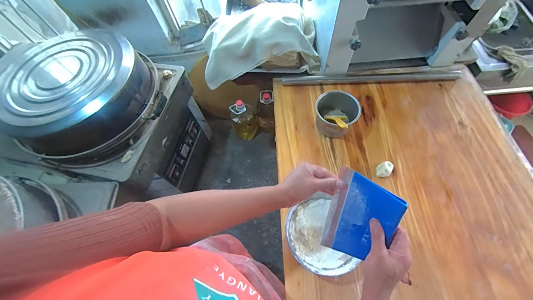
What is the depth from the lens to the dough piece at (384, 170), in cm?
69.7
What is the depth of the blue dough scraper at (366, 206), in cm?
44.6
